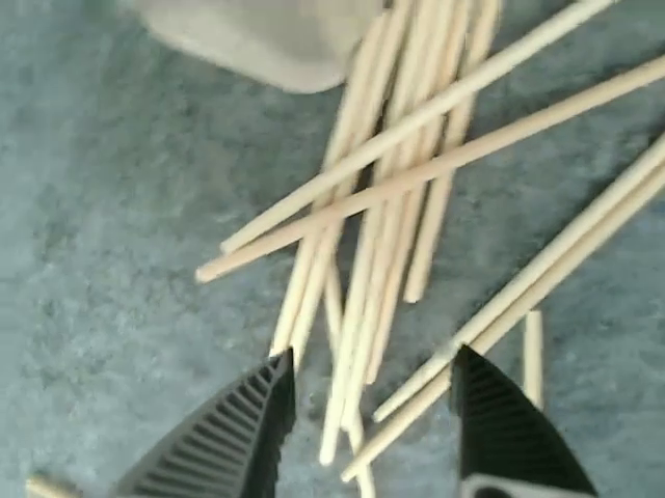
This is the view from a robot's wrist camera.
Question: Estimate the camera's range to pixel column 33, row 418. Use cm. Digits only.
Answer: 18.4

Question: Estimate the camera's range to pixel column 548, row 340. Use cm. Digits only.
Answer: 16.9

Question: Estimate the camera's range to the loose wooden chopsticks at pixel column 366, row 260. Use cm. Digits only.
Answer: 15.0

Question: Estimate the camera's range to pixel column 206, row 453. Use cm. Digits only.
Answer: 8.4

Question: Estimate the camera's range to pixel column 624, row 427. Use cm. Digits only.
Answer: 18.5

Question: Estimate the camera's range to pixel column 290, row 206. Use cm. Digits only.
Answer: 14.2

